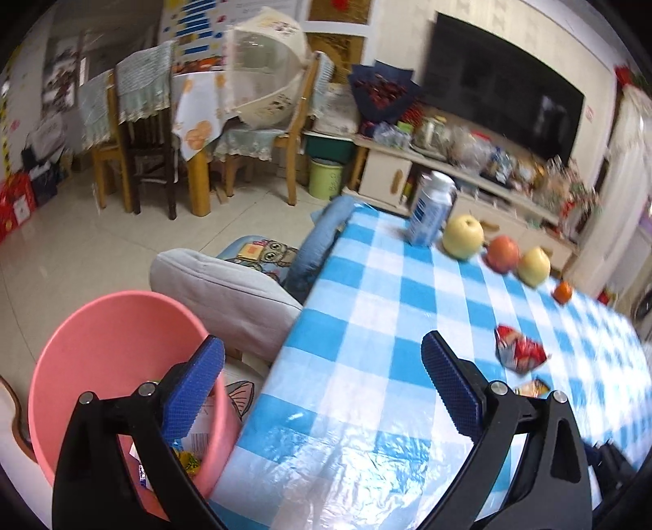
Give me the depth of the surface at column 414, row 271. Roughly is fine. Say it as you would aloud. three hundred seventy-six millimetres
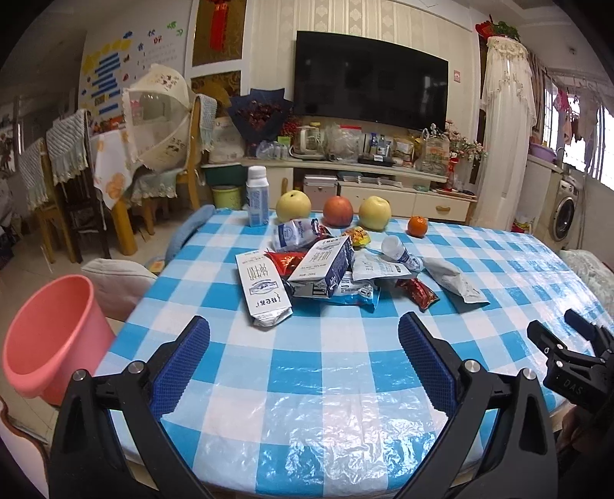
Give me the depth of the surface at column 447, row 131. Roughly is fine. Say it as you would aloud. one thousand five hundred ten millimetres
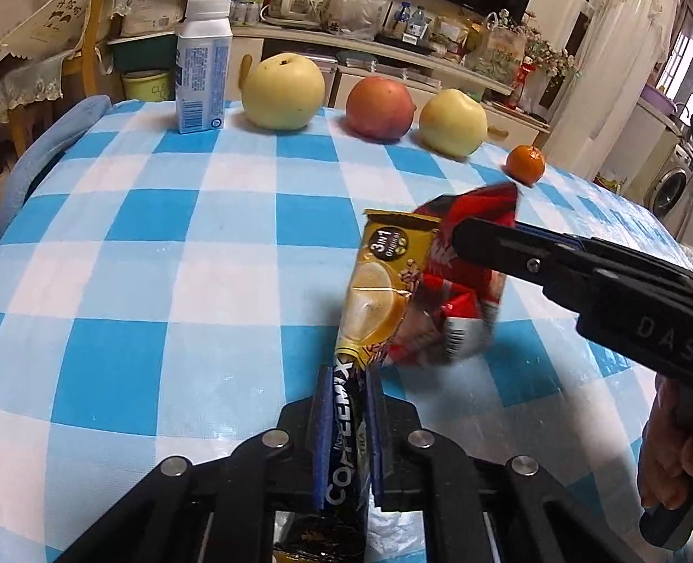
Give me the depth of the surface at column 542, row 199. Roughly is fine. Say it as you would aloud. three hundred sixty-three millimetres
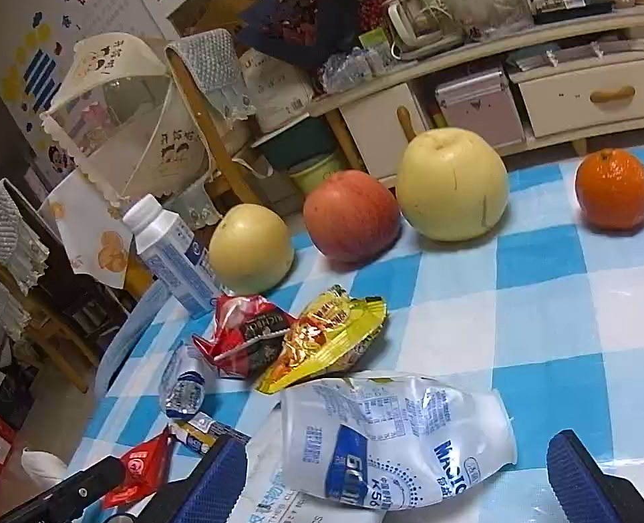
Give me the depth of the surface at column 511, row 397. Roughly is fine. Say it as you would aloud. one hundred sixty-seven millimetres
